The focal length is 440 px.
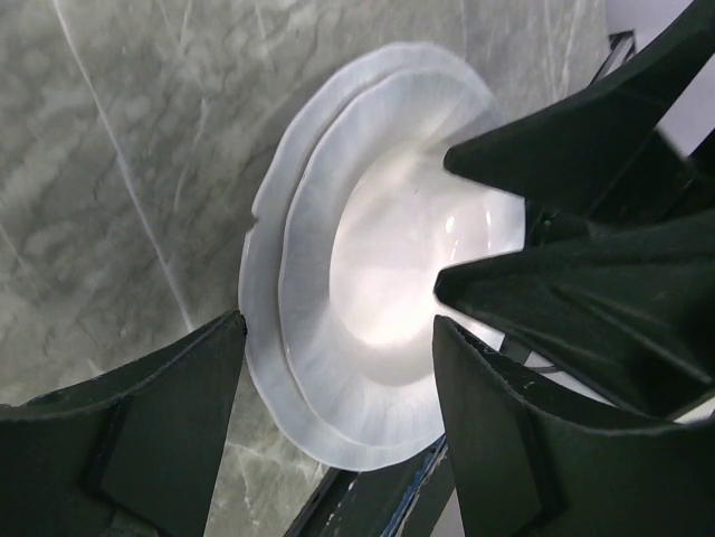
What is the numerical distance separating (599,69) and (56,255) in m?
0.504

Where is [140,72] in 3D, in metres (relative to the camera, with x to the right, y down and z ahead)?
(-0.078, -0.072, 0.157)

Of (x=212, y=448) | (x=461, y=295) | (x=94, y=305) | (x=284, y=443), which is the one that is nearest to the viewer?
(x=212, y=448)

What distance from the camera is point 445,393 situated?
129 millimetres

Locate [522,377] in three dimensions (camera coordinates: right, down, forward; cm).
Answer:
(3.5, 2.2, 9.1)

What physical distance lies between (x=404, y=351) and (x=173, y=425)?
0.553 feet

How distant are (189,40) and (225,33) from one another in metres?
0.016

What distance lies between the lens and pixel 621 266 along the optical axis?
0.387 ft

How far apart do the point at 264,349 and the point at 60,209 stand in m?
0.084

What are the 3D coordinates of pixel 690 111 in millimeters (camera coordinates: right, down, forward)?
(397, -190, 513)

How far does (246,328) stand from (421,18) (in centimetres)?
21.1

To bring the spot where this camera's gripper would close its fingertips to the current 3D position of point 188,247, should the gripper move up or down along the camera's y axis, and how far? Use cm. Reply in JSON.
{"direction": "up", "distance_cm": 2.7}

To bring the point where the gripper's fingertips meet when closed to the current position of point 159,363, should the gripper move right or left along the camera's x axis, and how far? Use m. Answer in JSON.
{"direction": "left", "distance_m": 0.038}

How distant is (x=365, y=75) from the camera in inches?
6.93

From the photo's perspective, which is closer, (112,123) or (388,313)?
(112,123)

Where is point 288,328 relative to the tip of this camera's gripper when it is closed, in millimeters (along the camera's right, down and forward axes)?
(-19, 4, 14)

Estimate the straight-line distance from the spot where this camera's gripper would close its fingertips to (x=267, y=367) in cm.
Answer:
3.5

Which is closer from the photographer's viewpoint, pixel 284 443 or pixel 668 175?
pixel 668 175

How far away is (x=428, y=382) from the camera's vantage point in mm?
239

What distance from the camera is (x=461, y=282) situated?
0.135 meters

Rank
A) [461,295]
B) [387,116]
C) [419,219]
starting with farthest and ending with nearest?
[419,219] → [387,116] → [461,295]

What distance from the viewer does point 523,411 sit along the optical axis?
72mm

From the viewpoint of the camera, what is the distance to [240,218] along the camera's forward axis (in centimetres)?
19.3

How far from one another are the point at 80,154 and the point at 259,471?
16.5 cm

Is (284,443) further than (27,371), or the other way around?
(284,443)

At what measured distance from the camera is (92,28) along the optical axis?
146mm

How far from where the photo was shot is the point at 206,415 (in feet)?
0.365
